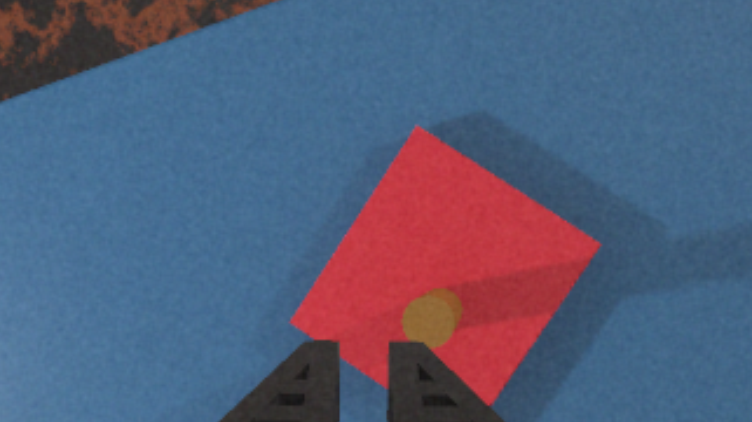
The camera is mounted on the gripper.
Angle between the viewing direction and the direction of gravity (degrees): 8
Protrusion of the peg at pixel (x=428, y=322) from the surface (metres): 0.046
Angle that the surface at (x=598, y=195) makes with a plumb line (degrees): 90
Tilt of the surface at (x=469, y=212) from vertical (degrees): 90
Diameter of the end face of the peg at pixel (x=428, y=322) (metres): 0.014
